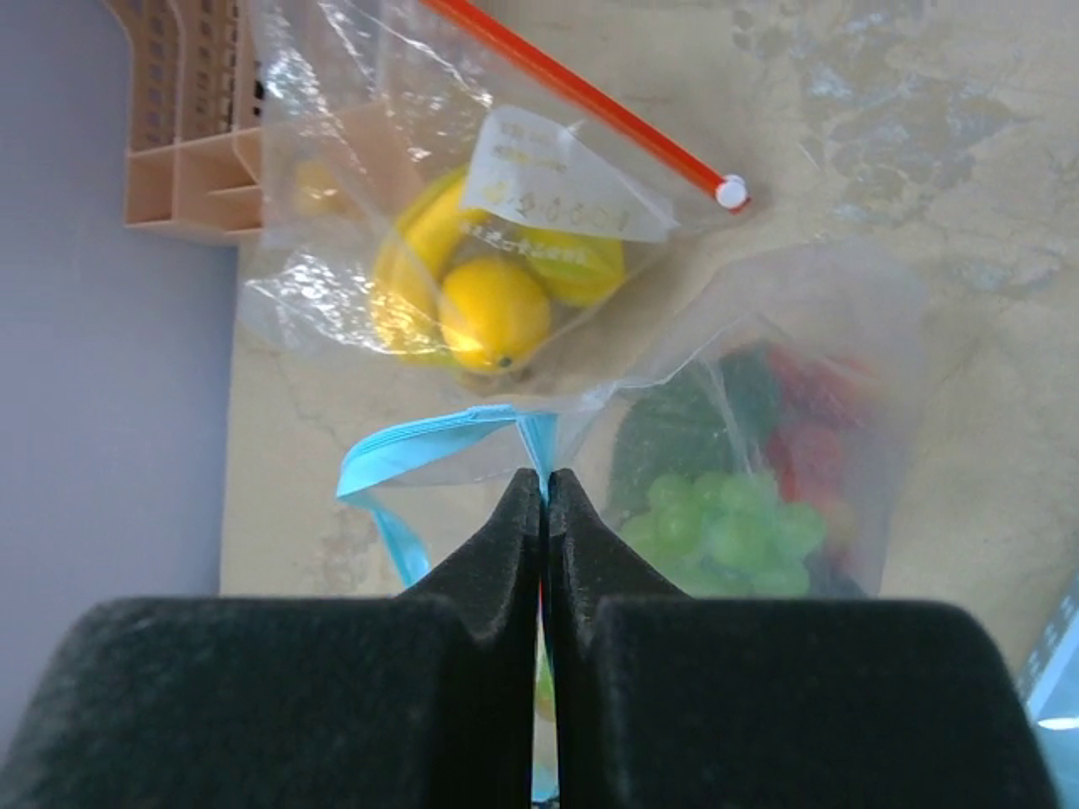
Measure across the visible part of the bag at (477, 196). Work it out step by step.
True size ≈ 25.4 cm
Endpoints: (265, 187), (740, 209)
Size in pixels = √((740 - 265)² + (209 - 187)²) = 476 px
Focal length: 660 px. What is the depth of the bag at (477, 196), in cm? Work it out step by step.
Distance from the camera = focal length · true size / size in pixels = 660 · 25.4 / 476 = 35.2 cm
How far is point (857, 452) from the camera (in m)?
0.34
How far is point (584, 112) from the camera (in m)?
0.32
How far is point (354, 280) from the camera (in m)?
0.39
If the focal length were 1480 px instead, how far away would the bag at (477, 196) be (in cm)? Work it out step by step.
Distance from the camera = focal length · true size / size in pixels = 1480 · 25.4 / 476 = 79.0 cm
